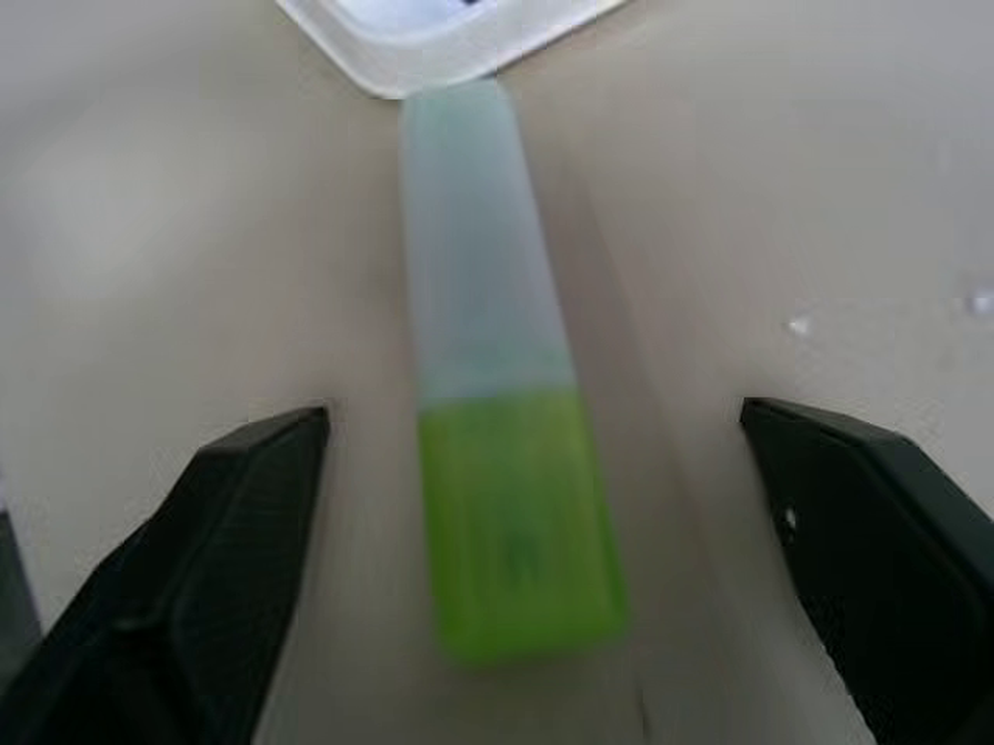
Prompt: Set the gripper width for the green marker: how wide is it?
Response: 2.5 cm

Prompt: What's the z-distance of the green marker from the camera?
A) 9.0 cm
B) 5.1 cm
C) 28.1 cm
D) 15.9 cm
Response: A

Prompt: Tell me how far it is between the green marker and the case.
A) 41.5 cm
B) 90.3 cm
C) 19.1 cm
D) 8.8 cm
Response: D

